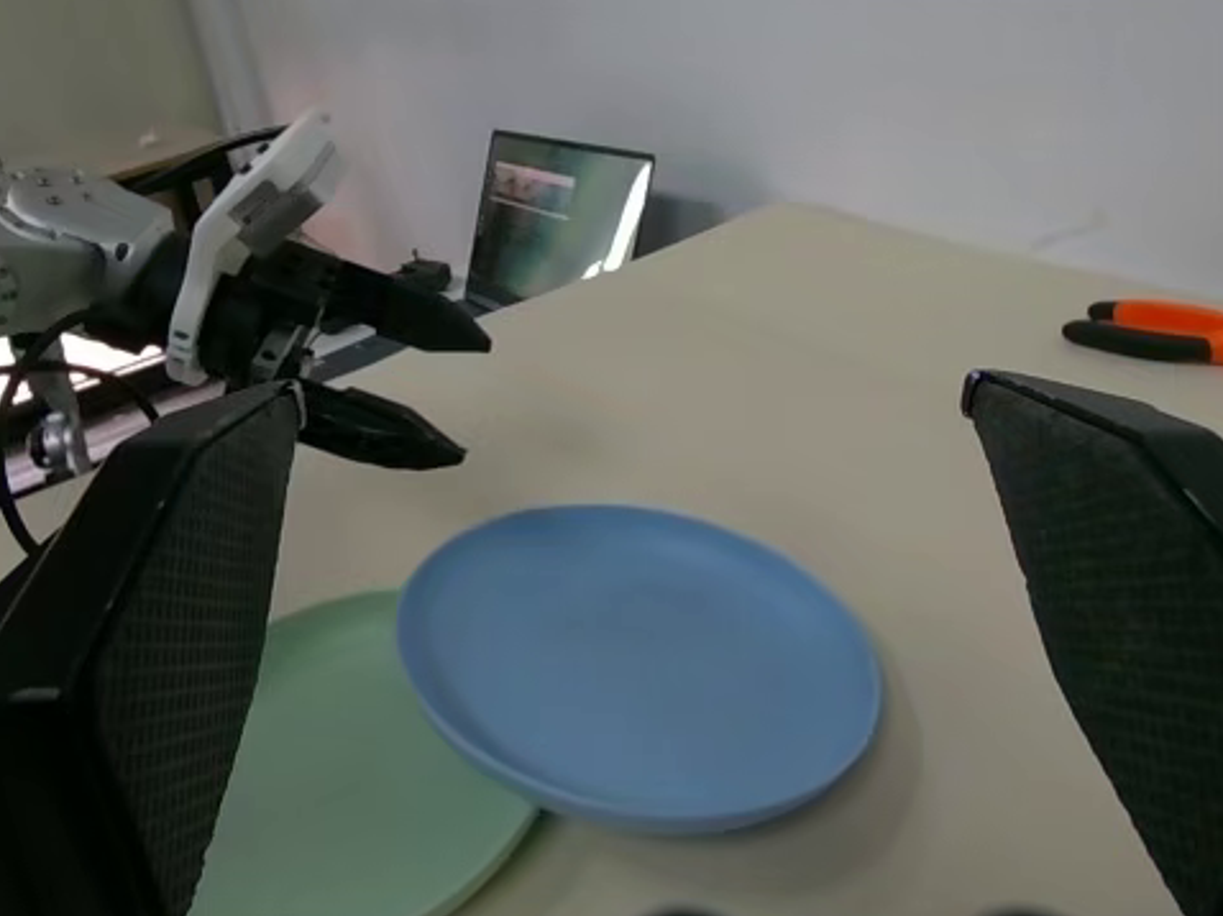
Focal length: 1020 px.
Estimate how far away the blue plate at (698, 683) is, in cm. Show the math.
Actual size ≈ 18.5 cm
Edges: (399, 609), (873, 727)
Apparent size = √((873 - 399)² + (727 - 609)²) = 488 px
Distance = focal length · actual size / apparent size = 1020 · 18.5 / 488 = 38.7 cm
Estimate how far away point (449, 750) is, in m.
0.389
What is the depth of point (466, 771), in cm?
37.8
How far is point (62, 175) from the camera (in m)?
0.397
